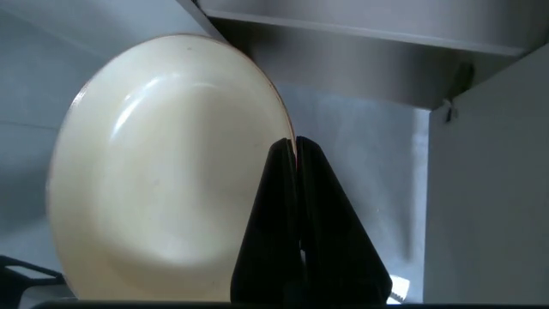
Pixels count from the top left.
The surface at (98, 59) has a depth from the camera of 29 inches.
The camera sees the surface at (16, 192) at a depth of 25 inches.
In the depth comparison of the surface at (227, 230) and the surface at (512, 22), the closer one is the surface at (227, 230).
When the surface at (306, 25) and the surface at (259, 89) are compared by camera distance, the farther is the surface at (306, 25).
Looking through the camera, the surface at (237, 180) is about 6 inches away.
